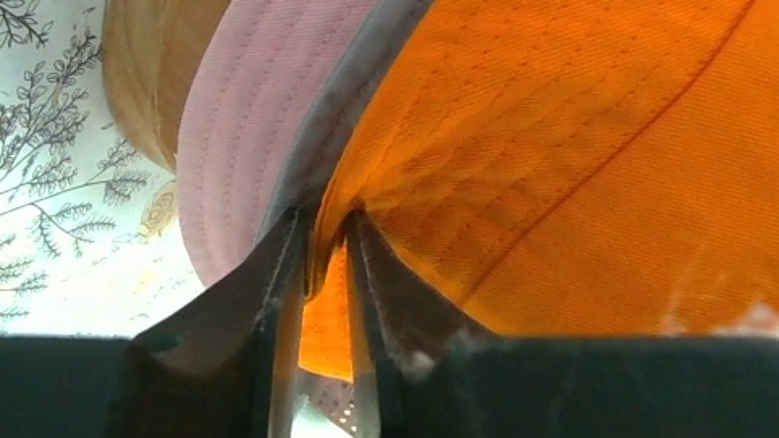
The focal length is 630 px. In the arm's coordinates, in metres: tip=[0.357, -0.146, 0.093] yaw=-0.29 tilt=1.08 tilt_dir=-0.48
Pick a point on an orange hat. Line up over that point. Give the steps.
Orange hat: at (602, 147)
Spot straight below the gripper: (61, 80)
Error right in the image ≈ 0.041 m
Error up in the image ≈ 0.013 m (measured parallel to the ground, though from here the point appears below the landing spot)
Image right, in the arm's axes = (cos(yaw), sin(yaw)) = (cos(-0.29), sin(-0.29)) = (0.958, -0.286)
Image up, in the arm's axes = (-sin(yaw), cos(yaw)) = (0.286, 0.958)
Move = error right · image right + error up · image up = 0.041 · (0.958, -0.286) + 0.013 · (0.286, 0.958) = (0.043, 0.001) m
New position = tip + move = (0.357, -0.146) + (0.043, 0.001) = (0.400, -0.145) m
Distance to move = √(0.043² + 0.001²) = 0.043 m
Lined up to begin with (within 0.02 m)? 0.043 ≥ 0.02, so no
